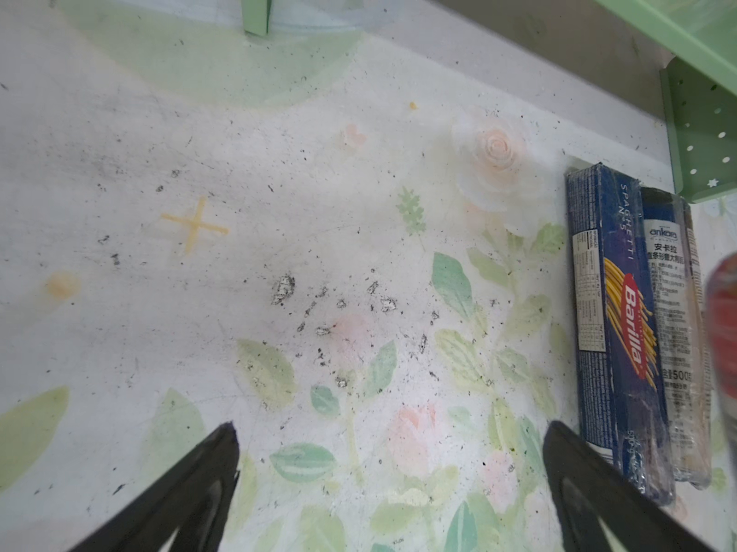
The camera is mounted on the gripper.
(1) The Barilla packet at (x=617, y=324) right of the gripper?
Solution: yep
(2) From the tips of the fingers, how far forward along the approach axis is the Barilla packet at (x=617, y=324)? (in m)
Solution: 0.144 meters more.
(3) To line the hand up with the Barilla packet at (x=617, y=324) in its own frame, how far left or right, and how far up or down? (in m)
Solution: Move the gripper 0.183 meters to the right and 0.066 meters down.
